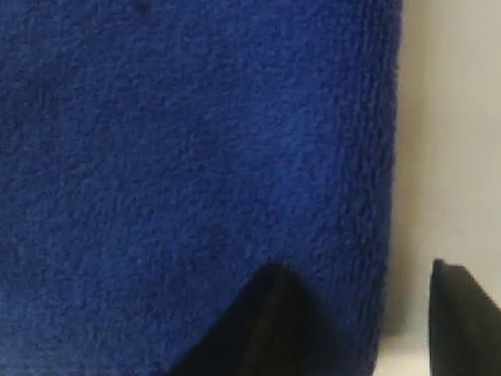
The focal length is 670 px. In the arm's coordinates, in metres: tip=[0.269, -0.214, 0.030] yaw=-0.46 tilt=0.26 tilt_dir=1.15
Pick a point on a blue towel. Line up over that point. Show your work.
Blue towel: at (158, 14)
Spot straight below the gripper: (362, 314)
Gap right in the image ≈ -0.039 m
Gap up in the image ≈ 0.053 m
Image right, in the arm's axes = (cos(yaw), sin(yaw)) = (cos(-0.46), sin(-0.46)) = (0.896, -0.444)
Image up, in the arm's axes = (-sin(yaw), cos(yaw)) = (0.444, 0.896)
Move = gap right * image right + gap up * image up = -0.039 * (0.896, -0.444) + 0.053 * (0.444, 0.896) = (-0.011, 0.065) m
New position = tip + move = (0.269, -0.214) + (-0.011, 0.065) = (0.258, -0.149) m
Distance to move = sqrt((-0.011)^2 + 0.065^2) = 0.066 m
Lined up to begin with (within 0.02 m)? 0.066 >= 0.02, so no
